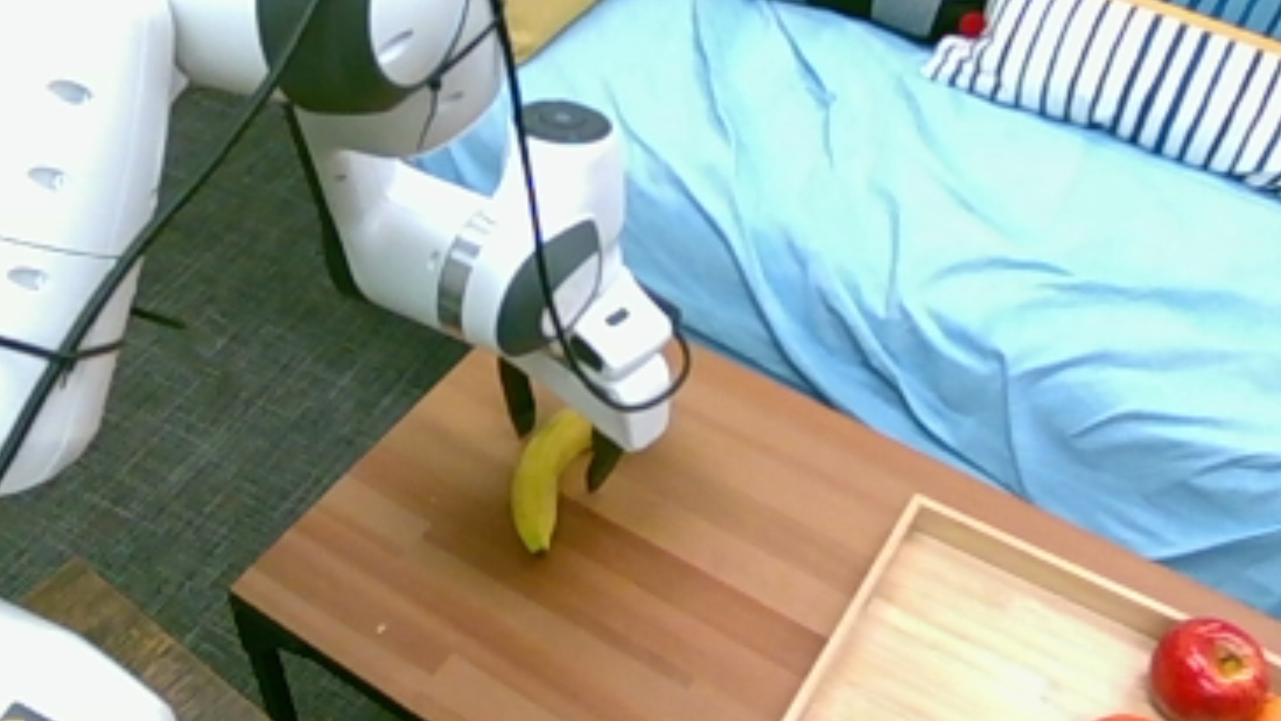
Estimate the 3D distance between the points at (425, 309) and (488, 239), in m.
0.065
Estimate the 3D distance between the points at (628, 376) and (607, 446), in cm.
10.7
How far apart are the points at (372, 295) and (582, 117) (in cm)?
18.8
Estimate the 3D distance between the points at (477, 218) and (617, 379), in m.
0.177
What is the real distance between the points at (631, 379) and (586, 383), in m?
0.055
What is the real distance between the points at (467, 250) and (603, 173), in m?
0.110
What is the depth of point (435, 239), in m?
0.926
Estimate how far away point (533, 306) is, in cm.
90.5
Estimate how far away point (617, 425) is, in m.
1.074
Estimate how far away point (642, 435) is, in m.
1.064
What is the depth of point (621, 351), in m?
1.017
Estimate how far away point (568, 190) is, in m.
0.930
